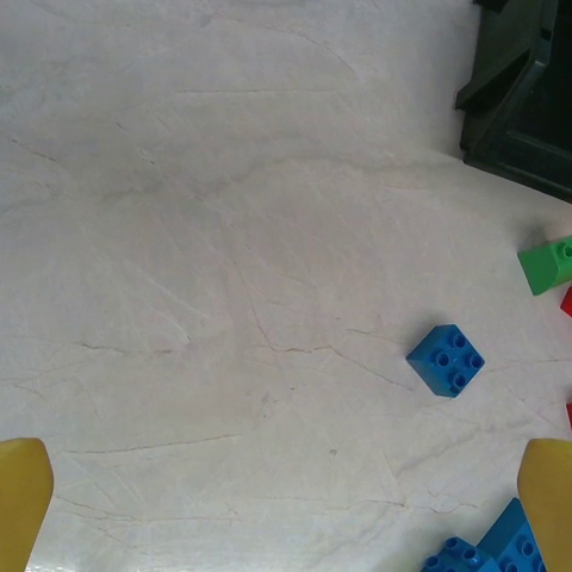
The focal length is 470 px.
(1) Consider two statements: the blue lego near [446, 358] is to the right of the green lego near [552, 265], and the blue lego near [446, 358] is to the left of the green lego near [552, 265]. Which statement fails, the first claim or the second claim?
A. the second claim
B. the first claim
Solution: B
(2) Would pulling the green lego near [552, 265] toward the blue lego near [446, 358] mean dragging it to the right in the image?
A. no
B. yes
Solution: A
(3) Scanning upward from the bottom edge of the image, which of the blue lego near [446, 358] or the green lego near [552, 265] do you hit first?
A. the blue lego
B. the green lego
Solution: A
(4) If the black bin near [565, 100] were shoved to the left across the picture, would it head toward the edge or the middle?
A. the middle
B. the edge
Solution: A
